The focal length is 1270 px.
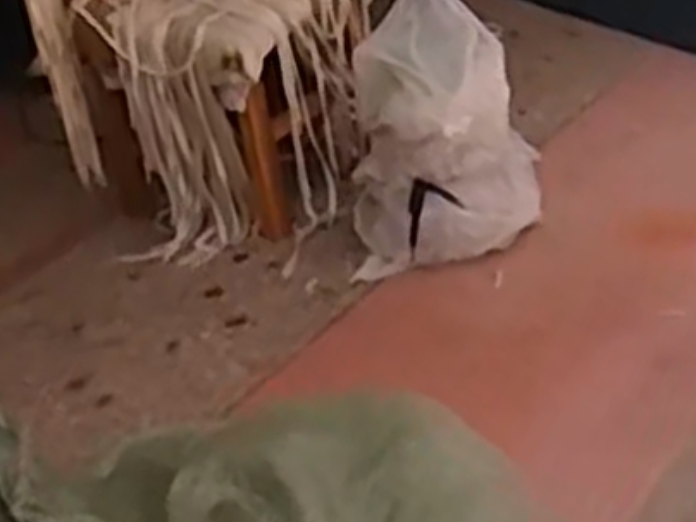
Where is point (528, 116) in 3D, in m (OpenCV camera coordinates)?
(0.318, -0.256, 2.231)

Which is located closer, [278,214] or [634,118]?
[278,214]

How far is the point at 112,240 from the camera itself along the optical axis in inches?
79.13

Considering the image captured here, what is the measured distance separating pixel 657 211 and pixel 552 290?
12.31 inches

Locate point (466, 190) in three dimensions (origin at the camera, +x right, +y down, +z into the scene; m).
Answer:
(0.162, -0.097, 1.740)

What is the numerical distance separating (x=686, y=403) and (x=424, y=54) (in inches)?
22.70

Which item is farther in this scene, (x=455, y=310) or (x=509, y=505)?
(x=455, y=310)

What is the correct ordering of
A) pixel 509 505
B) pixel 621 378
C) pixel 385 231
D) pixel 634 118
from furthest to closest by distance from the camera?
1. pixel 634 118
2. pixel 385 231
3. pixel 621 378
4. pixel 509 505

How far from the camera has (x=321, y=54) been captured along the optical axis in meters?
1.88

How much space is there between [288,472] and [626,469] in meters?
0.74

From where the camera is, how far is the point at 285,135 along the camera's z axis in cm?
184.9

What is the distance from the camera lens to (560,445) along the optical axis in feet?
4.39

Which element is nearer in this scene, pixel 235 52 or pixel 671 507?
pixel 671 507

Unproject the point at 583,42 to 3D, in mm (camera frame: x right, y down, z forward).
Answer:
(482, -449, 2579)

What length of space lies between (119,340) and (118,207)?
40.8 cm

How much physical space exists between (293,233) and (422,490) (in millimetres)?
1296

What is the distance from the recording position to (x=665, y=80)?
2336 millimetres

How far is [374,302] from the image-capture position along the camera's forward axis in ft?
5.52

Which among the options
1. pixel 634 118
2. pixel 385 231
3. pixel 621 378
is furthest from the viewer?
pixel 634 118

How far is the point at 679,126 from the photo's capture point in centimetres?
215.5

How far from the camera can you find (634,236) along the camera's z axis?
1758 millimetres

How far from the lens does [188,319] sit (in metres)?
1.75

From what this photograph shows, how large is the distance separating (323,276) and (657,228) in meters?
0.48
